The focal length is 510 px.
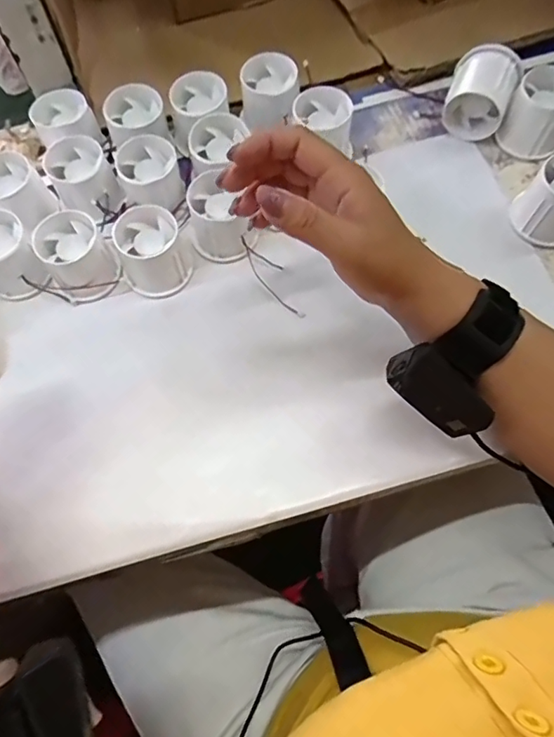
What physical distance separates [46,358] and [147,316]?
87 mm

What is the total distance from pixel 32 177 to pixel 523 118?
421 millimetres

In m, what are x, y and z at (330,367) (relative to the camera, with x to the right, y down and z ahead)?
(0.041, 0.000, 0.403)

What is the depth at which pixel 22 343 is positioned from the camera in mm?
406

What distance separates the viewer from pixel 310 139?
301 millimetres

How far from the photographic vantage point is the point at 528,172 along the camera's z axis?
0.472 meters

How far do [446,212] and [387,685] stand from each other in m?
0.381

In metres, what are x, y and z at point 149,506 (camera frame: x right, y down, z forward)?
(-0.097, 0.106, 0.380)

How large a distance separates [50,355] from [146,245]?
0.388ft

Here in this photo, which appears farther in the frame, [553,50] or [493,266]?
[553,50]

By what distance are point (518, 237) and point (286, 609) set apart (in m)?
0.415

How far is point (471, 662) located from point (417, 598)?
0.865ft

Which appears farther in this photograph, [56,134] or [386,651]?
[56,134]

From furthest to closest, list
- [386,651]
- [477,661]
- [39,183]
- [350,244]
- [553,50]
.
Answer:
[553,50] > [39,183] > [386,651] > [350,244] > [477,661]

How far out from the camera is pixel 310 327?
41.5cm

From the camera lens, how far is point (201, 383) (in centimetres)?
41.6

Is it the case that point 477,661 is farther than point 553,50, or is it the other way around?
point 553,50

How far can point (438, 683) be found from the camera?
238mm

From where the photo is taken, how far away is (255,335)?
42.3 cm

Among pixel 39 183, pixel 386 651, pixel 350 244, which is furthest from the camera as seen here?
pixel 39 183

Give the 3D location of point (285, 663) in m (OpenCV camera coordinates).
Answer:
(0.007, 0.271, 0.455)

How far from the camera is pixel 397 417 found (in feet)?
1.261

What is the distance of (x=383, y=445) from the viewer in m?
0.383
